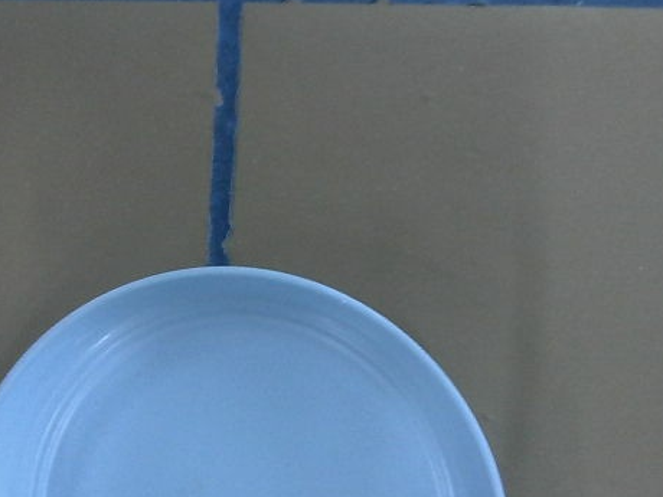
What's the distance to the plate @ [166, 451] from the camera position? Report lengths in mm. 265
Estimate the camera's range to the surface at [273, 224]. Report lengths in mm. 266
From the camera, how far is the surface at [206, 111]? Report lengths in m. 0.269
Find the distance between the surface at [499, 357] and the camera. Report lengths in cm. 25.8
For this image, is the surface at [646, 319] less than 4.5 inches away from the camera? no
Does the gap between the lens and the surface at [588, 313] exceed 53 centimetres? no
